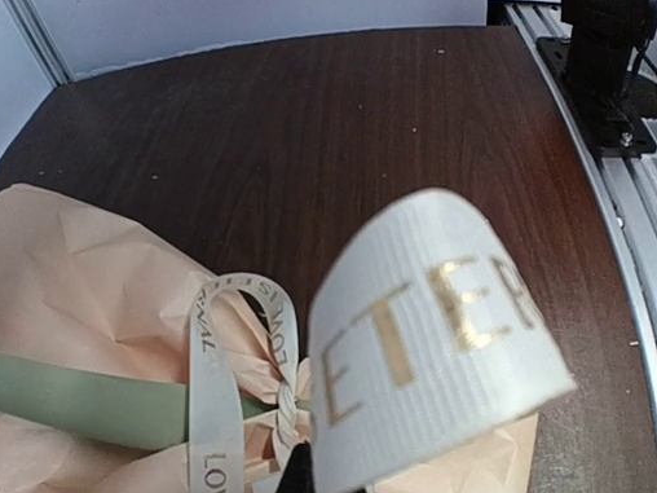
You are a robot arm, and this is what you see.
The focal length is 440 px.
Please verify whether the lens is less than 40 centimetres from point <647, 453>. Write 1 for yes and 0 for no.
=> 1
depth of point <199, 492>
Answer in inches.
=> 6.5 inches
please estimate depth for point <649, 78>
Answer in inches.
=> 14.5 inches
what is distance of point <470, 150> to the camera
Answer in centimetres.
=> 34.7 centimetres
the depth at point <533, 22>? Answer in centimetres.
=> 47.0 centimetres
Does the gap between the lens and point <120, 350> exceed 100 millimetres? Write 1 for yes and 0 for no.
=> 1
